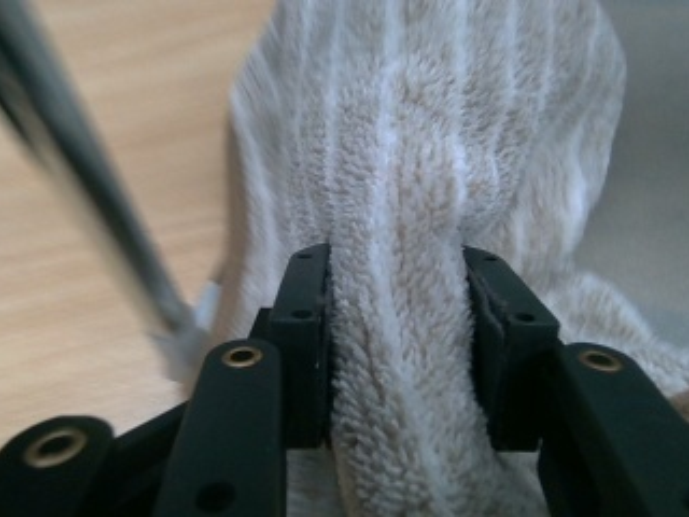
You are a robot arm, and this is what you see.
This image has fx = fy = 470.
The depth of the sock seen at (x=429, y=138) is 10.0 centimetres.
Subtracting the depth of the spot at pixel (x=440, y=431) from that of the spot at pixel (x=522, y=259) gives 3.7 centimetres.
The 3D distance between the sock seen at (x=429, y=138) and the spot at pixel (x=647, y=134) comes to 12.5 centimetres.
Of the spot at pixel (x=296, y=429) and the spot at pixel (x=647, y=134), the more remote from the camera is the spot at pixel (x=647, y=134).
